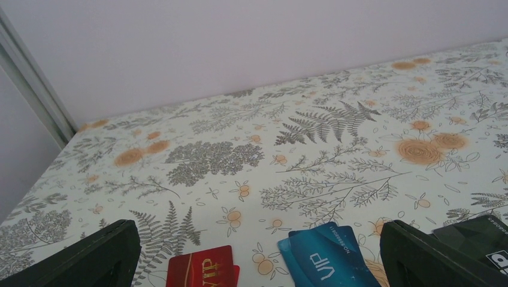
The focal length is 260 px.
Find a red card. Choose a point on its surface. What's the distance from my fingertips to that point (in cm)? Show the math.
Where the fingertips would meet: at (260, 236), depth ≈ 9.5 cm
Red card: at (202, 268), depth ≈ 20.8 cm
Ahead = object depth - fingertip depth = 20.8 - 9.5 = 11.3 cm
Right of the fingertips ≈ -4.4 cm
Down from the fingertips ≈ 6.7 cm
Straight-line distance = sqrt(ahead^2 + right^2 + down^2) = sqrt(11.3^2 + (-4.4)^2 + 6.7^2) = 13.9 cm
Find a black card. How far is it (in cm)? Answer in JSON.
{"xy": [477, 236], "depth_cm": 19.6}
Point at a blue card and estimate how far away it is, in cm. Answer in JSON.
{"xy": [320, 251], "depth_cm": 20.5}
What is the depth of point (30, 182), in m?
0.38
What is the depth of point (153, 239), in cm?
24.0
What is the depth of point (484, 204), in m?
0.22
